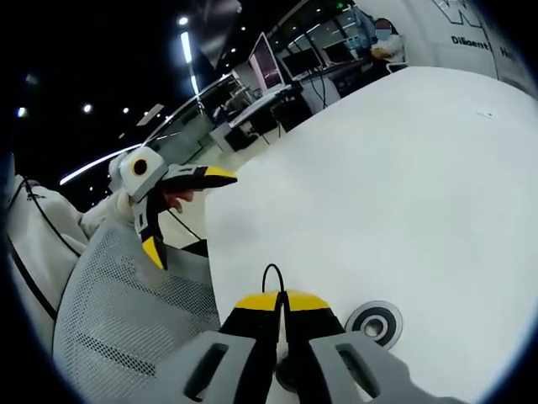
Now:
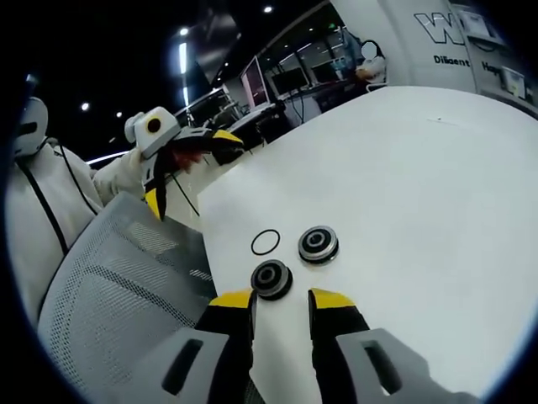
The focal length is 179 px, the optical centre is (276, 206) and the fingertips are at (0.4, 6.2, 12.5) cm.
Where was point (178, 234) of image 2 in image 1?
[176, 265]
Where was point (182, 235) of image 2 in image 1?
[181, 266]
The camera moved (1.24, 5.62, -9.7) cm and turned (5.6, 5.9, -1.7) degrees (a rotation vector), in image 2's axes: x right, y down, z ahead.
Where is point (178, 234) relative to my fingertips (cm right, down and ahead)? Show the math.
Same point in image 1: (176, 265)
Lens distortion: too large to triangulate
Estimated depth ≈ 30.8 cm
Right of the camera ≈ -19.1 cm
Down from the camera ≈ 5.4 cm
From the fingertips = (right, down, depth) - fingertips = (-19.1, 5.4, 30.8) - (0.4, 6.2, 12.5) = (-19.5, -0.8, 18.3) cm
Would the fingertips close on that exact spot? no
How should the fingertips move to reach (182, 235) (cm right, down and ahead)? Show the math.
Same point in image 1: (181, 266)
Lens distortion: too large to triangulate
Estimated depth ≈ 31.6 cm
Right of the camera ≈ -18.5 cm
Down from the camera ≈ 5.6 cm
From the fingertips = (right, down, depth) - fingertips = (-18.5, 5.6, 31.6) - (0.4, 6.2, 12.5) = (-18.9, -0.6, 19.1) cm
Would the fingertips close on that exact spot? no
